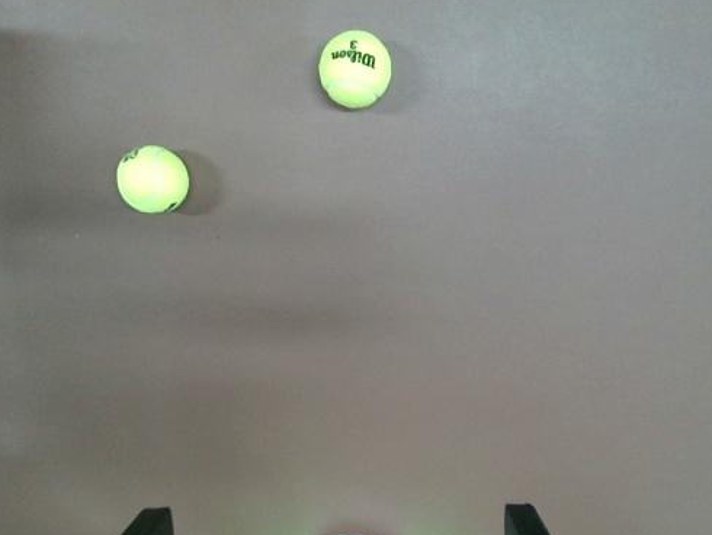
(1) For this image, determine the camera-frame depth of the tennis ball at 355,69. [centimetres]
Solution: about 51 centimetres
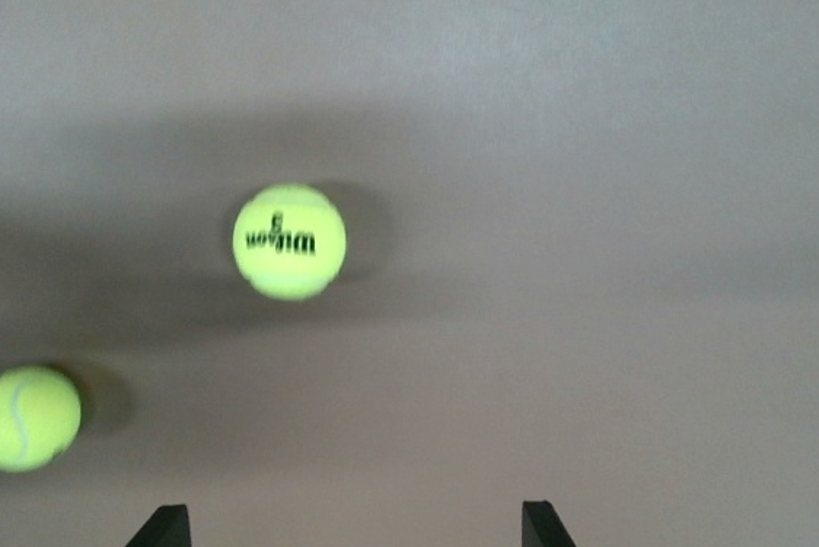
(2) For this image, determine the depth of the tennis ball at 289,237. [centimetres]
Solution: about 32 centimetres
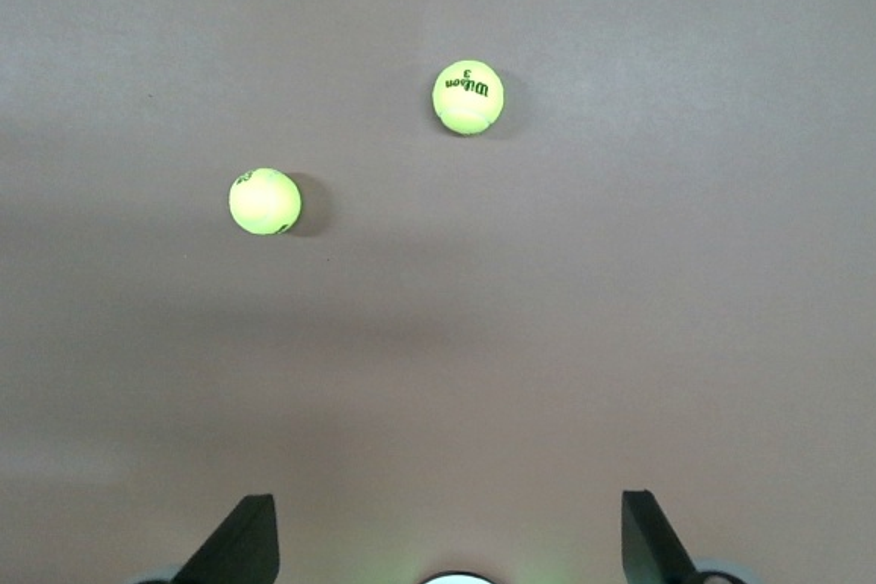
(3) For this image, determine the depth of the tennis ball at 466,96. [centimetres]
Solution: about 54 centimetres
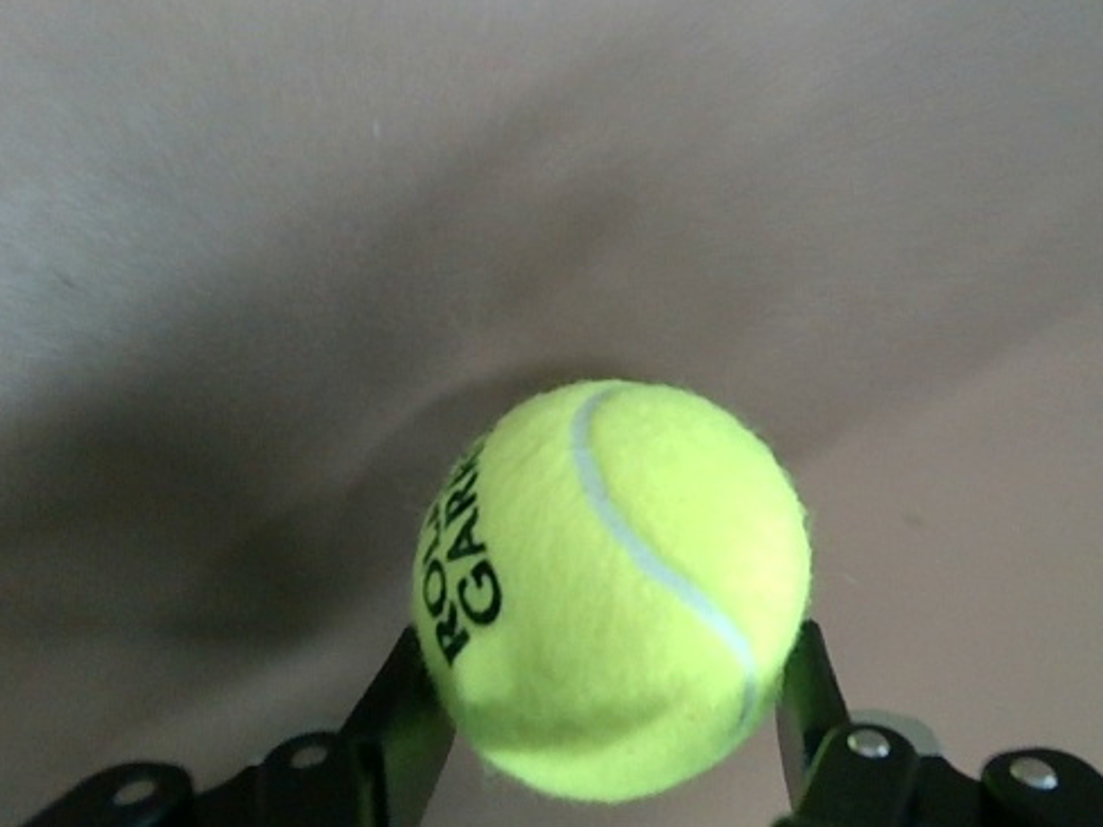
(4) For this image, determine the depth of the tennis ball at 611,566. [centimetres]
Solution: about 13 centimetres
